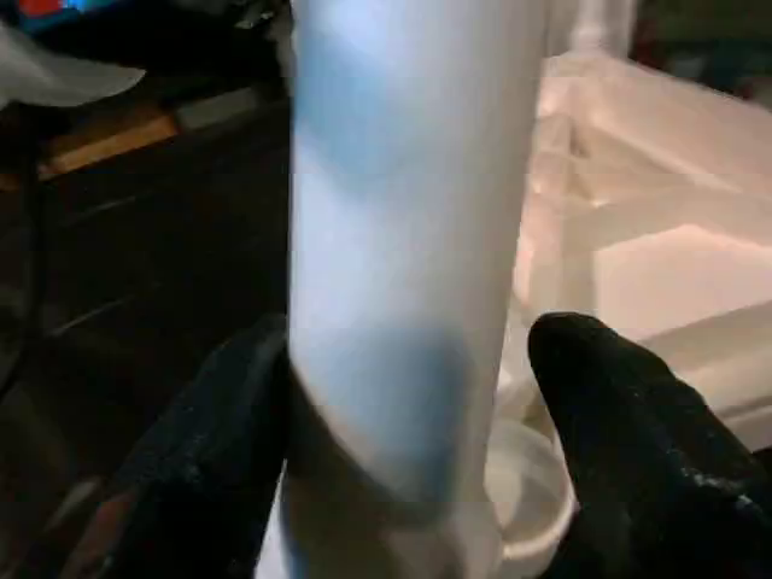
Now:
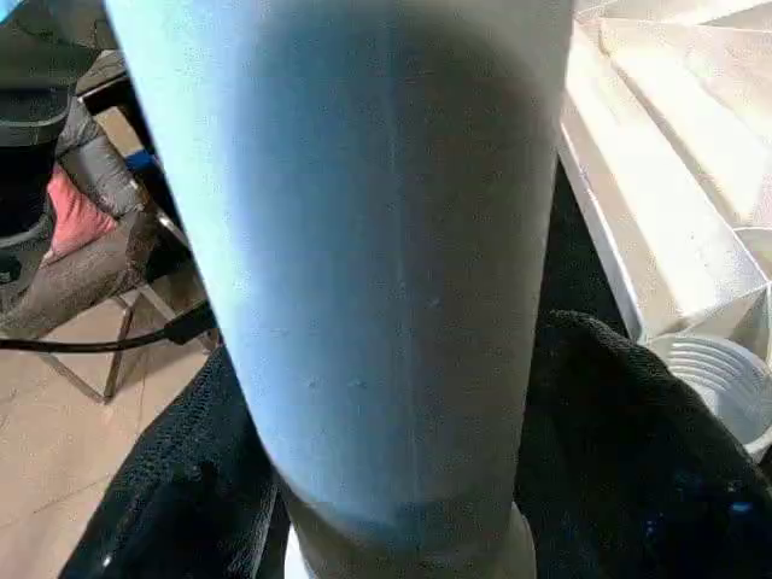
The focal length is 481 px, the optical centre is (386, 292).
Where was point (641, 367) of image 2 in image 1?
on the gripper
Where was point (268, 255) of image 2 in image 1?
moved
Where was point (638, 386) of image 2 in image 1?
on the gripper
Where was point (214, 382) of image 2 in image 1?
on the gripper
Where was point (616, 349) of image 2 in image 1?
on the gripper
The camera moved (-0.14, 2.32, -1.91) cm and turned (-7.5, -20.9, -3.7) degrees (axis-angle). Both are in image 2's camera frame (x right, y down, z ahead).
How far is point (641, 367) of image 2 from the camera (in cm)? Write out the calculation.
Same point in image 1: it moves with the camera, so can't triangulate
Depth ≈ 7.4 cm
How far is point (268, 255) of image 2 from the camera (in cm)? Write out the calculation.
Same point in image 1: it moved, so can't triangulate
Depth ≈ 4.8 cm
